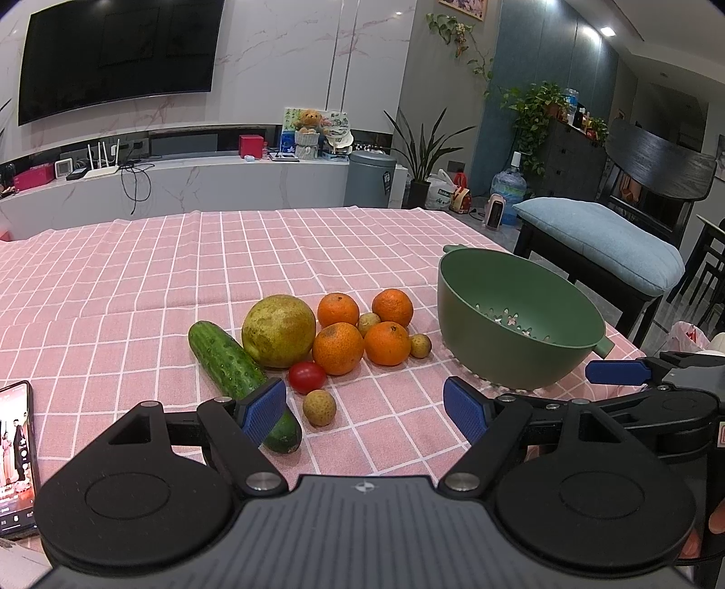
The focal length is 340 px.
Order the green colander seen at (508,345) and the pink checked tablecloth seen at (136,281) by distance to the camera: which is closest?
The green colander.
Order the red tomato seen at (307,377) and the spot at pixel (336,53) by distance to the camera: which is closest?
The red tomato seen at (307,377).
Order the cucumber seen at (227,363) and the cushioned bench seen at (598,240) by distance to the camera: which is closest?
The cucumber.
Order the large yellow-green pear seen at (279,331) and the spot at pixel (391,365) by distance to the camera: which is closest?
The large yellow-green pear seen at (279,331).
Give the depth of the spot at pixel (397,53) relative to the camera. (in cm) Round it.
181 cm.
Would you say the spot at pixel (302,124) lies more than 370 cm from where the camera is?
No.
